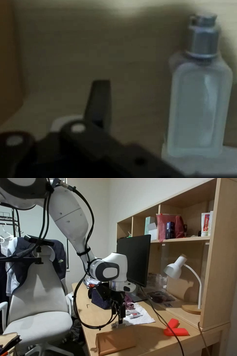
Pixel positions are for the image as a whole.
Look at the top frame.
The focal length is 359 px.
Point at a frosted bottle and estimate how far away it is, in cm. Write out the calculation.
Pixel: (196, 111)
Endpoints: (195, 155), (205, 13)
Span in the image = sqrt((205 - 195)^2 + (155 - 13)^2) = 142 px
True span ≈ 7.7 cm
Depth = focal length * true span / span in the image = 359 * 7.7 / 142 = 19.5 cm
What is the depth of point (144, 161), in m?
0.092
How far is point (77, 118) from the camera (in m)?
0.118
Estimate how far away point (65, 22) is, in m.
0.189
